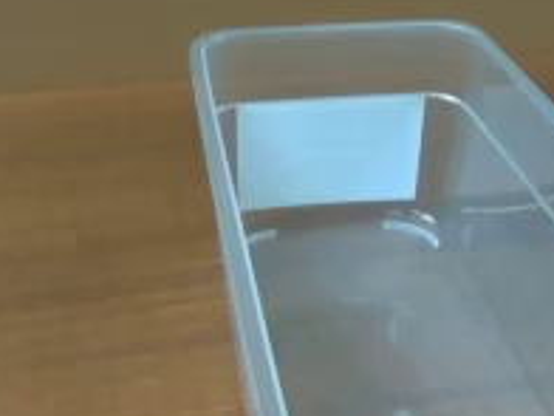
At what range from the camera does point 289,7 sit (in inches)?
24.23

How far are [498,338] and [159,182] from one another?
207 millimetres

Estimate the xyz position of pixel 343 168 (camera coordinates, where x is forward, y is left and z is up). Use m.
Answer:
(0.452, -0.032, 0.018)

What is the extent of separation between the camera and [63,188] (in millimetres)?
496

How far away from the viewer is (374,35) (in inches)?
16.53

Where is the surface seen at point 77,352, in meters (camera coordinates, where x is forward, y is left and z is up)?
(0.377, 0.083, -0.060)

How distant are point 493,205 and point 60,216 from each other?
21.4 centimetres

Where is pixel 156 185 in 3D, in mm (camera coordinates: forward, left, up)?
(499, 65, 11)

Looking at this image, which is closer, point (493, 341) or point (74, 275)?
point (493, 341)

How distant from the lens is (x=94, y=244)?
44.9 centimetres

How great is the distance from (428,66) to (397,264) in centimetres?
9.1

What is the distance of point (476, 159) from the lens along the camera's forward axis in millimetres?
427

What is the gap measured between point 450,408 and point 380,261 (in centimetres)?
10.2

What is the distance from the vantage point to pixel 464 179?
0.438 meters

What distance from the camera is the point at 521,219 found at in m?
0.380

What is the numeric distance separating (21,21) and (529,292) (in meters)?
0.368

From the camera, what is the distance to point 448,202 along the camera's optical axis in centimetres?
45.3

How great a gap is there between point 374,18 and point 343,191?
8.28 inches

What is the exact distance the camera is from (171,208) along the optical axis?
1.570ft

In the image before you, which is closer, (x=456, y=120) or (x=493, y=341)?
(x=493, y=341)
